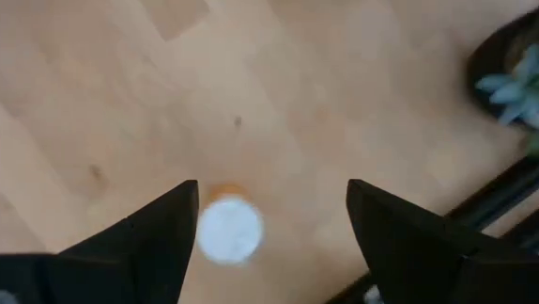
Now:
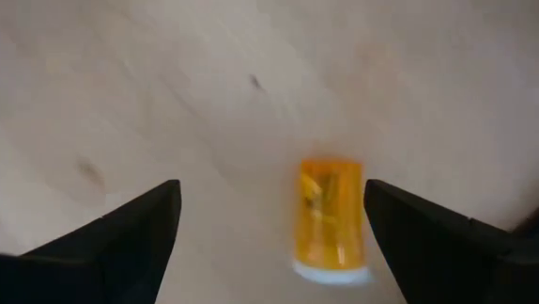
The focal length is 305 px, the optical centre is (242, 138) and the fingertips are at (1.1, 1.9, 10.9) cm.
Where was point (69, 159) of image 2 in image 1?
[82, 162]
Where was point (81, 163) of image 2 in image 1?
[91, 166]
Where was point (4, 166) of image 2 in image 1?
[25, 165]
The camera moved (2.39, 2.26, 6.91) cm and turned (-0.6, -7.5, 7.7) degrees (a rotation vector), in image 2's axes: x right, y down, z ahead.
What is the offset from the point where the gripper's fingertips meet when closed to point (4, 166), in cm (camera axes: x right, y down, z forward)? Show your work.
Same point in image 1: (25, 165)
Lens distortion: small
Without the rotation = (25, 165) rotated by (0.6, 7.5, -7.7) degrees = (85, 184)
Shift in x = 85 − 4 = 81 px
Pixels from centre = 85 − 242 = -157 px
Depth = (focal length × move right − pixels from centre × move ahead) / shift = (305 × 2.39 − (-157) × 6.91) / 81 = (728.95 − (-1084.87)) / 81 = 1813.82 / 81 = 22.4 cm
Right of the camera ≈ -17.8 cm
Down from the camera ≈ 2.0 cm
From the fingertips = (right, down, depth) − fingertips = (-17.8, 2.0, 22.4) − (1.1, 1.9, 10.9) = (-18.9, 0.1, 11.5) cm
Between the fingers? no
